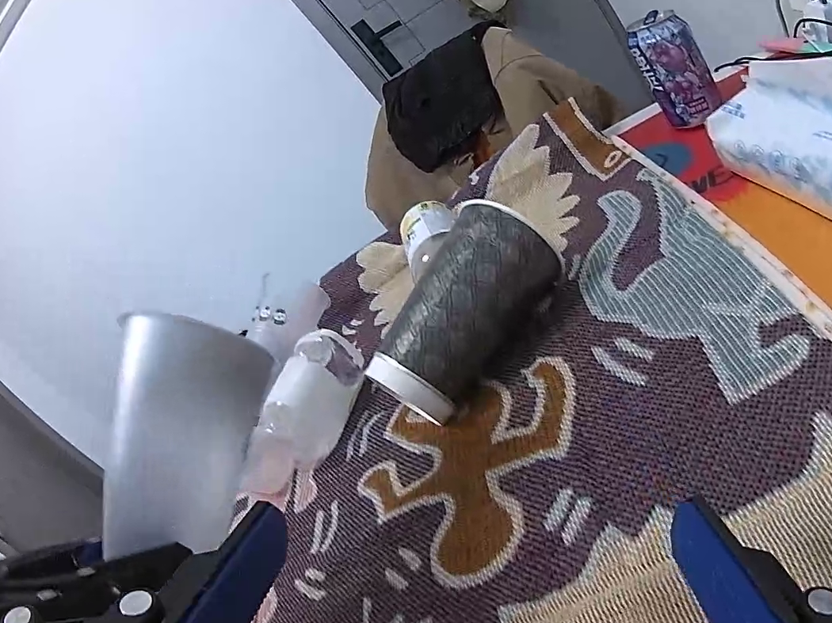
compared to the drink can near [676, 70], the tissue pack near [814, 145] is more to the right in this shot.
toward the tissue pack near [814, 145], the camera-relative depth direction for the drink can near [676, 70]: closer
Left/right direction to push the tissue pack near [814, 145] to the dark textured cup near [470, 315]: left.
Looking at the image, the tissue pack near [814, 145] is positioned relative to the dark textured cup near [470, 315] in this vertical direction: up.
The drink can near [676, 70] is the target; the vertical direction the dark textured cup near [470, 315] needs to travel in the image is up.
